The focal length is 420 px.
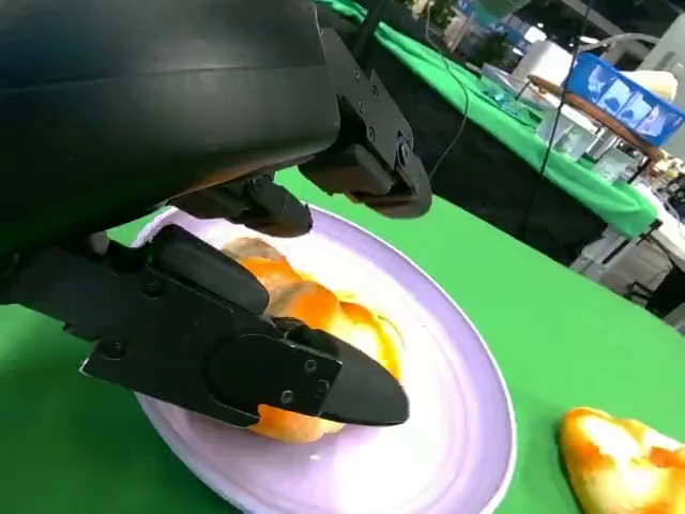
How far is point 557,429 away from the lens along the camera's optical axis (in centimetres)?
26.0

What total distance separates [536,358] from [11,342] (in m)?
0.316

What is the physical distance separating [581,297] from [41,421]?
1.633ft

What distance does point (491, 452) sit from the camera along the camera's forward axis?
0.633 feet

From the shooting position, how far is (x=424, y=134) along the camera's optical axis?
78.3cm

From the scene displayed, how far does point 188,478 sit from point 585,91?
95.6 centimetres

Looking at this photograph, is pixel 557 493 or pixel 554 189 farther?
pixel 554 189

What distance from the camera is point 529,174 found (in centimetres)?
81.2

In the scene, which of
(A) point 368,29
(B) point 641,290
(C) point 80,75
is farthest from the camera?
(B) point 641,290

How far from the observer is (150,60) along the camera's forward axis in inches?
2.25

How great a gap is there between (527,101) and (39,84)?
1.351 meters

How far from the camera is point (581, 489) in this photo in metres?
0.215

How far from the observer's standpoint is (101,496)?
0.126 metres

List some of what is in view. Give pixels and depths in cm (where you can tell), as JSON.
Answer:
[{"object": "plate", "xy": [450, 428], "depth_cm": 21.1}, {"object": "bread", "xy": [322, 321]}]

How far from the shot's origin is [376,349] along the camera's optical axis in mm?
167

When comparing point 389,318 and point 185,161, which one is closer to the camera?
point 185,161

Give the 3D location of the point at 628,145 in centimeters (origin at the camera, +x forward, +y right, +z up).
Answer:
(85.0, 57.2, 23.2)

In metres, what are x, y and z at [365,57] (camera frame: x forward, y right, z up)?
(0.723, 0.030, 0.348)
